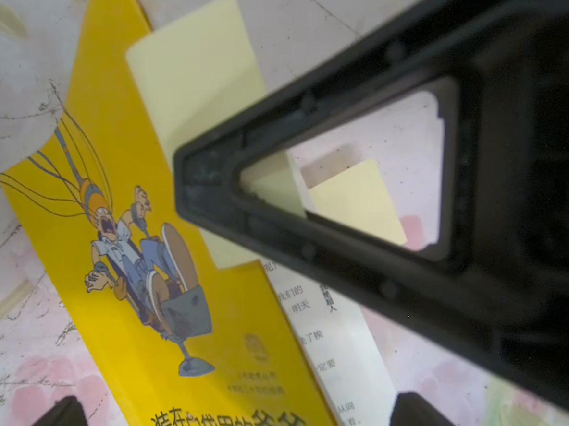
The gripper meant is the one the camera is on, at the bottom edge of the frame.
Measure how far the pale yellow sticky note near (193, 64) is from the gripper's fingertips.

0.089 m.

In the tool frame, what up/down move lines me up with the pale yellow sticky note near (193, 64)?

0.087 m up.

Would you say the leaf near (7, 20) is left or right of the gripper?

Left.

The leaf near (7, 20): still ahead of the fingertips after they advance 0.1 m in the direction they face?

Yes.

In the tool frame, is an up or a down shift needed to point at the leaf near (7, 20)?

Up.

